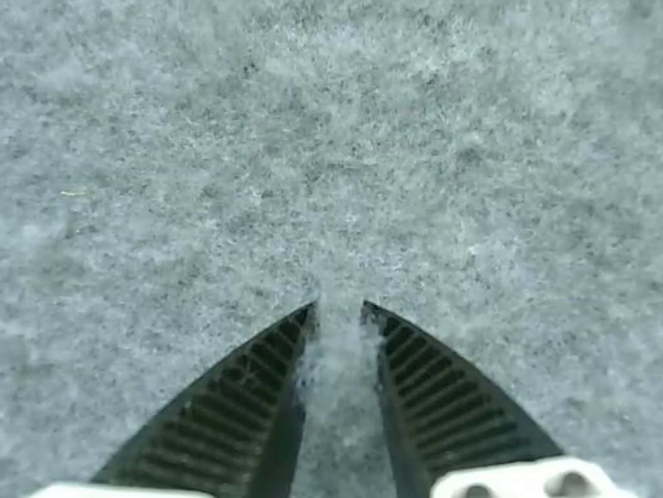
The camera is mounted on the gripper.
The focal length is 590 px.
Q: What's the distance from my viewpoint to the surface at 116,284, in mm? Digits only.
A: 138
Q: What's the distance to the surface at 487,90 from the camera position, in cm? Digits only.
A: 13
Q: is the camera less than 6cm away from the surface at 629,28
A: No
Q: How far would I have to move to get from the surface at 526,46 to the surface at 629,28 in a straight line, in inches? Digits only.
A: 1
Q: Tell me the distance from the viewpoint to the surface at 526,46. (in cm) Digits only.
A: 13
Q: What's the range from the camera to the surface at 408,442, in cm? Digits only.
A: 9
